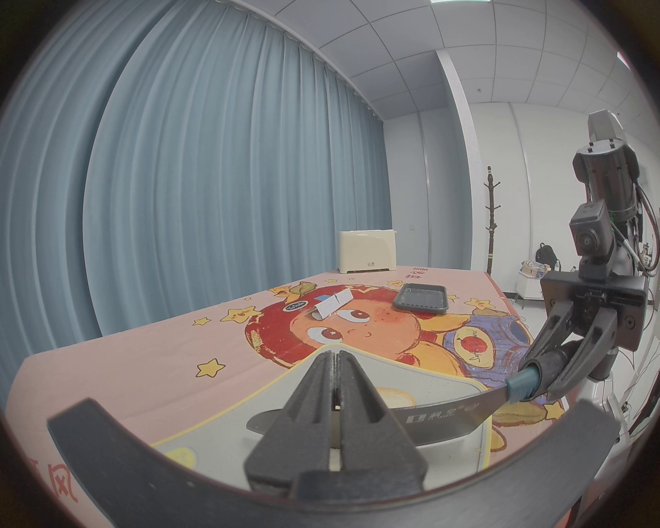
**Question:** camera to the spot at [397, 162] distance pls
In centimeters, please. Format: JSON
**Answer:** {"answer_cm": 260.9}

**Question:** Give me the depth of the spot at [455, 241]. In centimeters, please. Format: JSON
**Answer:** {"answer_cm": 231.4}

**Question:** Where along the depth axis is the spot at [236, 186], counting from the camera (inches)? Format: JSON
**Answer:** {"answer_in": 34.8}

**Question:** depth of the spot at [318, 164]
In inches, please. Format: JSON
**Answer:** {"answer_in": 54.8}

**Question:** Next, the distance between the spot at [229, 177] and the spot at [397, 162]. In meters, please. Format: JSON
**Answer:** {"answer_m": 2.710}

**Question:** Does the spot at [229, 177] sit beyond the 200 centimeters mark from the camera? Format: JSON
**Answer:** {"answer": false}

